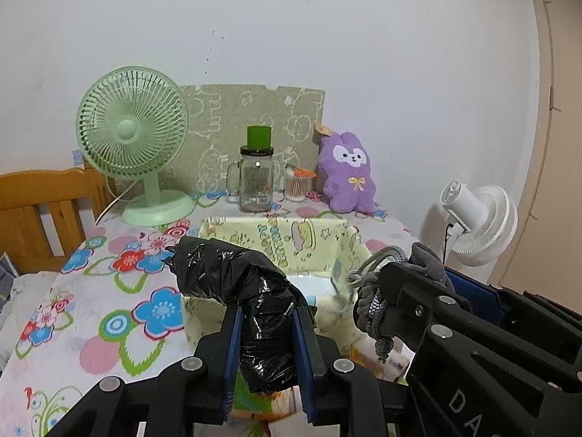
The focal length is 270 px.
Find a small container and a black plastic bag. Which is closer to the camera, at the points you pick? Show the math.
Small container: at (299, 180), depth ~ 62.7 cm
Black plastic bag: at (223, 272), depth ~ 12.0 cm
Depths: 12.0 < 62.7
Closer to the camera: black plastic bag
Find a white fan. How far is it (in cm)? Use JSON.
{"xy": [485, 214], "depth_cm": 63.0}
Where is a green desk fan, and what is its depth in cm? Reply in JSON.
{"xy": [133, 117], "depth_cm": 37.9}
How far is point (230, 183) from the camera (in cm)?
69.2
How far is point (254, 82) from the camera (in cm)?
57.8
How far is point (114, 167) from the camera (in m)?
0.429
